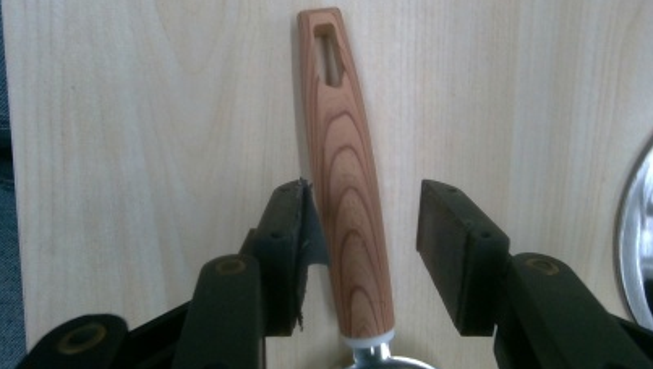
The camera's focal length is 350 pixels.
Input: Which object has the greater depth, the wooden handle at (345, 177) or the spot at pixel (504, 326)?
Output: The wooden handle at (345, 177)
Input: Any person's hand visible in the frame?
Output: No, none visible.
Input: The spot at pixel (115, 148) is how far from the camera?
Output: Approximately 13.0 cm
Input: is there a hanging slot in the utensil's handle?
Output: Yes, near the end.
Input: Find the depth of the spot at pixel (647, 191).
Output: Approximately 15.7 cm
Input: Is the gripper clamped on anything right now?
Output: No, the jaws are open on either side of a wood-grain handle, not clamped on it.
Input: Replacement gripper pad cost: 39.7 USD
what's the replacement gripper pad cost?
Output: The replacement gripper pad costs 39.7 USD.
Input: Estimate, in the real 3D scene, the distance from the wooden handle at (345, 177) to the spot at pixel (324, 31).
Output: Approximately 5.1 cm
